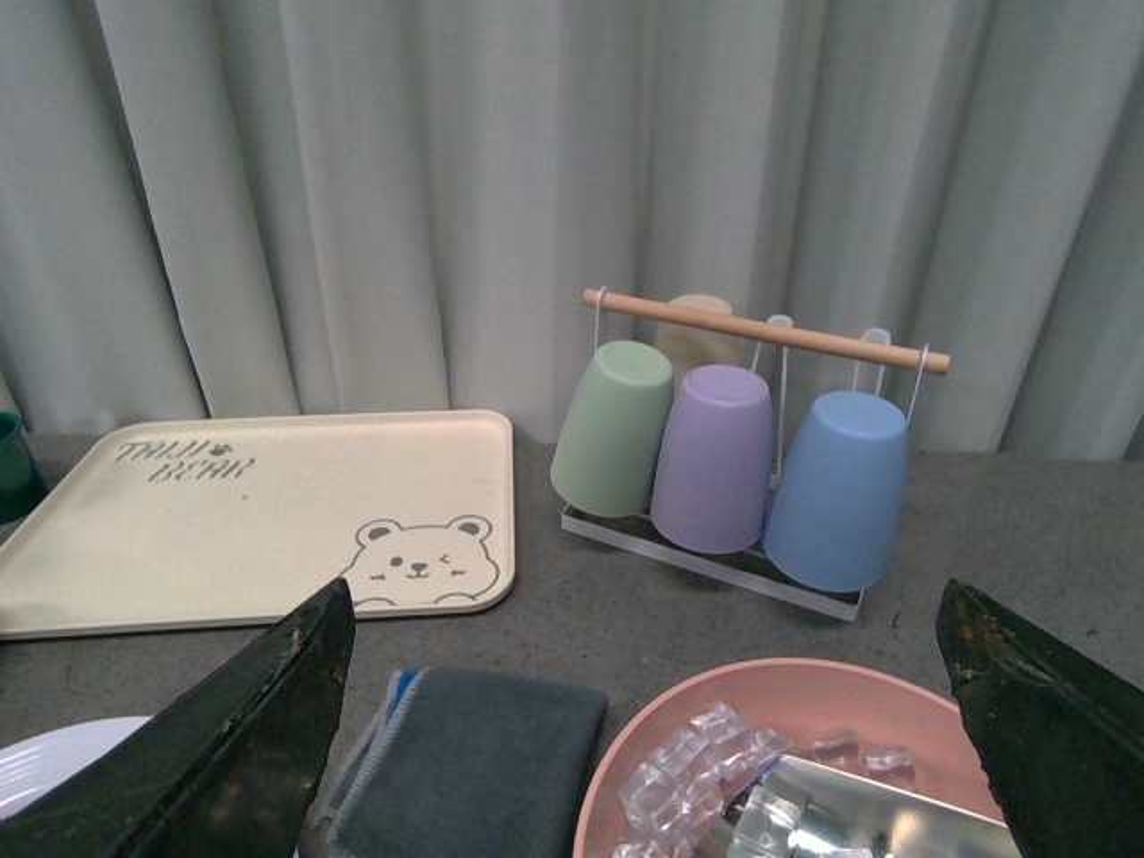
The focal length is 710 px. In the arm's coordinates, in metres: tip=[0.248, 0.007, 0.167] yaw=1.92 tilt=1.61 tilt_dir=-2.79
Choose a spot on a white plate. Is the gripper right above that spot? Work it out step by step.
White plate: at (38, 764)
Spot straight below the gripper: below the image
Gap right in the image ≈ -0.287 m
Gap up in the image ≈ 0.162 m
Image right, in the arm's axes = (cos(yaw), sin(yaw)) = (cos(1.92), sin(1.92)) = (-0.342, 0.940)
Image up, in the arm's axes = (-sin(yaw), cos(yaw)) = (-0.940, -0.342)
Move = gap right · image right + gap up · image up = -0.287 · (-0.342, 0.940) + 0.162 · (-0.940, -0.342) = (-0.054, -0.325) m
New position = tip + move = (0.248, 0.007) + (-0.054, -0.325) = (0.194, -0.318) m
Length of the move = √((-0.054)² + (-0.325)²) = 0.329 m
Lined up (within 0.02 m)? 0.329 ≥ 0.02, so no
